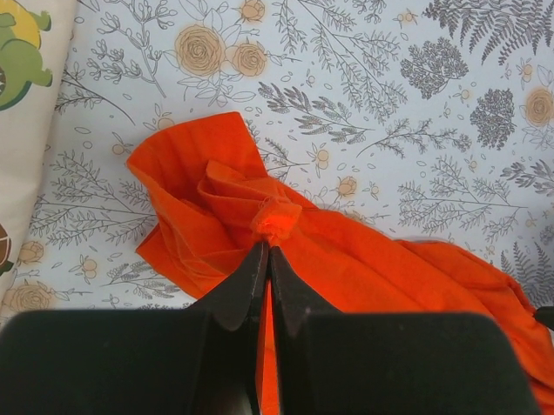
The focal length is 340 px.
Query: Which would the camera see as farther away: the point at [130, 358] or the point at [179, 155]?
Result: the point at [179, 155]
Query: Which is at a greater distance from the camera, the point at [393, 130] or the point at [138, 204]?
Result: the point at [393, 130]
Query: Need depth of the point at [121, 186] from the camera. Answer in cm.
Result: 27.3 cm
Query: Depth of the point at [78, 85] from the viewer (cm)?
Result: 25.5 cm
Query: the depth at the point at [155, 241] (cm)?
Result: 27.3 cm
